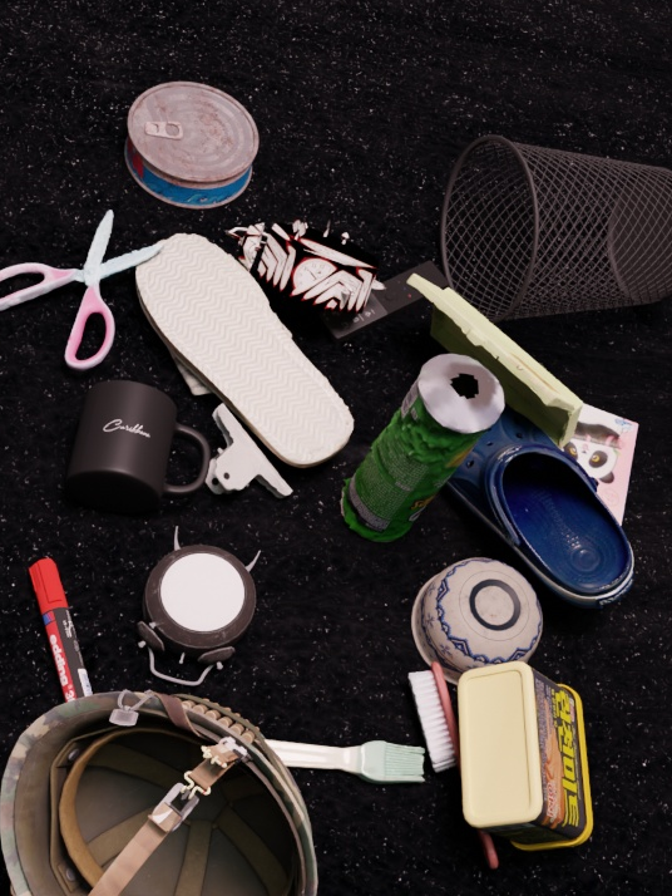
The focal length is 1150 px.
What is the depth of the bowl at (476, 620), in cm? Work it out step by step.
Opposite edges: (410, 620), (543, 620)
Real size ~ 11.6 cm
Size in pixels = 543 - 410 = 133 px
Depth = focal length * real size / size in pixels = 1150 * 11.6 / 133 = 100.3 cm
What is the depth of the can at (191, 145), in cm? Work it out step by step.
Opposite edges: (124, 147), (258, 147)
Real size ~ 13.6 cm
Size in pixels = 258 - 124 = 134 px
Depth = focal length * real size / size in pixels = 1150 * 13.6 / 134 = 116.7 cm
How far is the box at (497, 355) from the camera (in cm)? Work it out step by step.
Opposite edges: (407, 283), (574, 429)
Real size ~ 20.9 cm
Size in pixels = sqrt((574 - 407)**2 + (429 - 283)**2) = 222 px
Depth = focal length * real size / size in pixels = 1150 * 20.9 / 222 = 108.3 cm
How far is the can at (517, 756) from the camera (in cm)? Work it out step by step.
Opposite edges: (525, 663), (525, 850)
Real size ~ 15.0 cm
Size in pixels = 850 - 663 = 187 px
Depth = focal length * real size / size in pixels = 1150 * 15.0 / 187 = 92.2 cm
